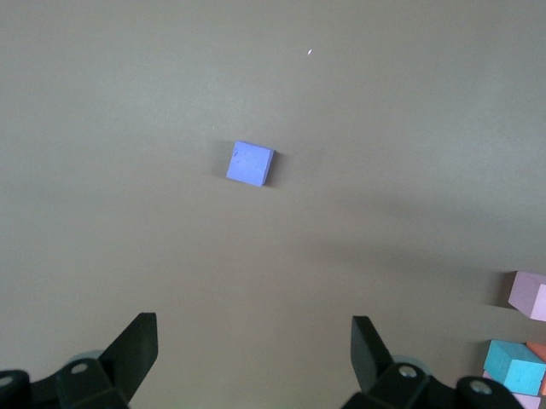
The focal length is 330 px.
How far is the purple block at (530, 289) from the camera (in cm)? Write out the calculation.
True span ≈ 7.2 cm
Endpoints: (526, 315), (533, 273)
Span in the image = sqrt((533 - 526)^2 + (315 - 273)^2) = 43 px
Depth = focal length * true span / span in the image = 330 * 7.2 / 43 = 55.3 cm
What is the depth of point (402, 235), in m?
0.59
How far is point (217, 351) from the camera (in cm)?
65.8
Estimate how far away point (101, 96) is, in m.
0.59
